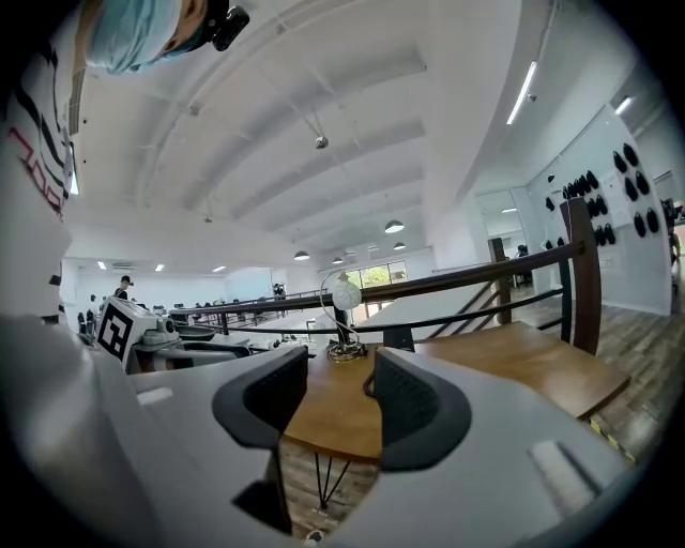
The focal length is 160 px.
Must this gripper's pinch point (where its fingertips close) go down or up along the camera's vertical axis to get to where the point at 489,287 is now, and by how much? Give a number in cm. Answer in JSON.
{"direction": "down", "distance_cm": 20.0}

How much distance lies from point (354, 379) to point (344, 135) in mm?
4192

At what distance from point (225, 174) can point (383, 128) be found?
3960 millimetres

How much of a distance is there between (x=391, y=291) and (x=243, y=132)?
3.852 meters

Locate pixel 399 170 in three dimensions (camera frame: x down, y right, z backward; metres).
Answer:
(-2.937, 1.739, -4.155)

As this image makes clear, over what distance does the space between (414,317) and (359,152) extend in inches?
154.21

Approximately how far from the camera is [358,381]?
22.83 inches

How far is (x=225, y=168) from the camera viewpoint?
3038 mm

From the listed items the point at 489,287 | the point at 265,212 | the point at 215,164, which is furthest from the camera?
the point at 265,212

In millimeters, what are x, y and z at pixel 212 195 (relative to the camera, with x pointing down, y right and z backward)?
(-2173, -3685, -3694)

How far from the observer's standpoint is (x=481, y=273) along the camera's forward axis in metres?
0.774

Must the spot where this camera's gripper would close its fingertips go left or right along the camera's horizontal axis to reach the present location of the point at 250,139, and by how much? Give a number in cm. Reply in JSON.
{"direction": "left", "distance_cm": 183.1}

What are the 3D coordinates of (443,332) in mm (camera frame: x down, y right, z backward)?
(911, 1522, -2068)

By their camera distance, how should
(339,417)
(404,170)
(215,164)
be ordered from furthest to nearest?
(404,170), (215,164), (339,417)

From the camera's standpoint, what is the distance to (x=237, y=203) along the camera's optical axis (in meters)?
4.460

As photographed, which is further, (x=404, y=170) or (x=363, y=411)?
(x=404, y=170)

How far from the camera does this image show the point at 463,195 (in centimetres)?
264.2

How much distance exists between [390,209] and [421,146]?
8.946 ft

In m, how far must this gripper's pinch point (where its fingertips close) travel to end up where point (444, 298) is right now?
2.628

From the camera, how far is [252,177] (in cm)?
361.3

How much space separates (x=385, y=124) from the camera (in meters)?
2.760

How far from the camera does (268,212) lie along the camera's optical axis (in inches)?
209.90

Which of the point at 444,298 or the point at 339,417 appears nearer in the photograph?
the point at 339,417

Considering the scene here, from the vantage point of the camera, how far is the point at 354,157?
3669 millimetres

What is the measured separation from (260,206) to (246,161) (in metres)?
1.967

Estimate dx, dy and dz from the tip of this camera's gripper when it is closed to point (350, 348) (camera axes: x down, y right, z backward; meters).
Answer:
(0.391, 0.064, -0.763)

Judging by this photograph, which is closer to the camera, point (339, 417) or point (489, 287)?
point (339, 417)
